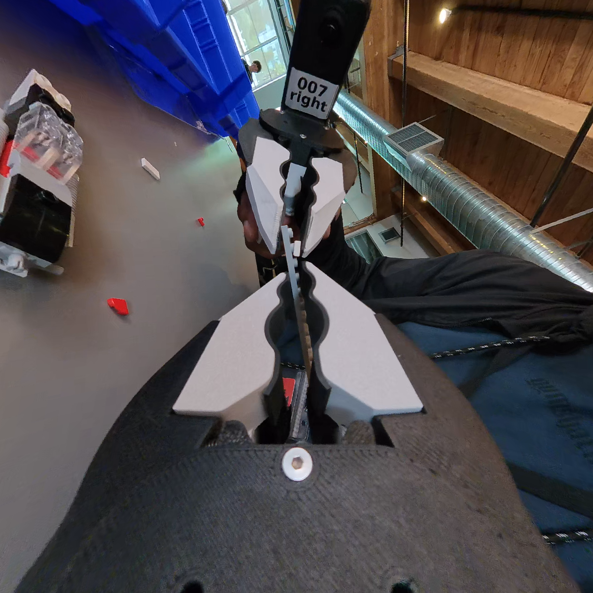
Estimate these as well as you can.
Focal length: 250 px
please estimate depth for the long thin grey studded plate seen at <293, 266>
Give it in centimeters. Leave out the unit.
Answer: 13.0
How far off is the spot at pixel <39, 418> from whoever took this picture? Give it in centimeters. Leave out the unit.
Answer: 8.0
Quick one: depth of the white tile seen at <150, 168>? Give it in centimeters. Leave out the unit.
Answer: 20.0
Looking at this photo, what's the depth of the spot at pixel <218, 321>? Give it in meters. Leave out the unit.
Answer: 0.094
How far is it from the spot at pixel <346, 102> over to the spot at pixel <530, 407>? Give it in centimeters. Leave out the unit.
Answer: 561.9
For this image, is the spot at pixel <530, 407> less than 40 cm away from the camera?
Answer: Yep
